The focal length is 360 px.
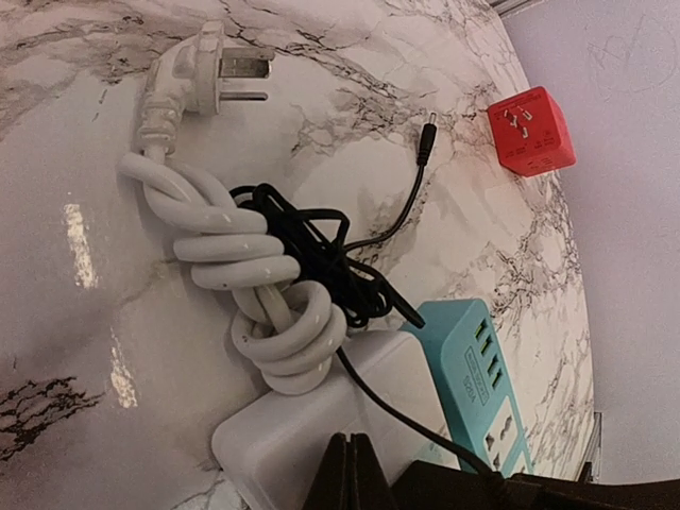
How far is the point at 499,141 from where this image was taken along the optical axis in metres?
0.283

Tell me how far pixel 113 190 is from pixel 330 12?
0.157m

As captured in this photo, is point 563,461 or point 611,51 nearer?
point 563,461

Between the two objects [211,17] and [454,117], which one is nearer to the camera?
[211,17]

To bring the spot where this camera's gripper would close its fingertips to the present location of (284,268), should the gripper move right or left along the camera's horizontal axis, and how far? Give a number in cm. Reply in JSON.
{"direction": "left", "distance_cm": 1.8}

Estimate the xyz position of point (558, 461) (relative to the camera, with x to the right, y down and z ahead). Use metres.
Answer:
(0.245, 0.231, 0.322)

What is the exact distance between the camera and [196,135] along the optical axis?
0.371 ft

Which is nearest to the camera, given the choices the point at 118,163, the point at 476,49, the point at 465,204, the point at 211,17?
the point at 118,163

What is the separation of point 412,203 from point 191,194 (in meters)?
0.124

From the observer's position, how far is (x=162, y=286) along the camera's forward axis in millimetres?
100

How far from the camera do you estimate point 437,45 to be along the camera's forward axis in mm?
252

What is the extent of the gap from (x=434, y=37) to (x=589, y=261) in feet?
1.375

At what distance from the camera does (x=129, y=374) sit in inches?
3.48

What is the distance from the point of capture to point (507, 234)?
270 mm

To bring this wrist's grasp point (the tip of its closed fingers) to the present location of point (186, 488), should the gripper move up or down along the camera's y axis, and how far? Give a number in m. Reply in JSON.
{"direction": "down", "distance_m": 0.019}

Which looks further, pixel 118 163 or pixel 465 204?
pixel 465 204

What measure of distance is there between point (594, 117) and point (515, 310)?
37.7 cm

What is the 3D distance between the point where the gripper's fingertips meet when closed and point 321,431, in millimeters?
10

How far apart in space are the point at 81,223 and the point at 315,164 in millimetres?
95

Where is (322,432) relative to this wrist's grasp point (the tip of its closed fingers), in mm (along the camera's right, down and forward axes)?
(-8, -5, 1)

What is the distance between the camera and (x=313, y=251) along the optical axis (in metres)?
0.116

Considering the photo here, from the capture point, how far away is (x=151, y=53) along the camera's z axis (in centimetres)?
10.3

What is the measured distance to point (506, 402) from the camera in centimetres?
17.1

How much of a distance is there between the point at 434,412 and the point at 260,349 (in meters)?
0.072

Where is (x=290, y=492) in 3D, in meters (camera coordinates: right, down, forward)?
(-0.015, 0.063, 0.084)

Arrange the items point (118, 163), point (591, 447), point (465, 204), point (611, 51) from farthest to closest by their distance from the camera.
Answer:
point (591, 447), point (611, 51), point (465, 204), point (118, 163)

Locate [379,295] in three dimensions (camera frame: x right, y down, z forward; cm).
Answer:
(1.2, 1.2, 12.8)
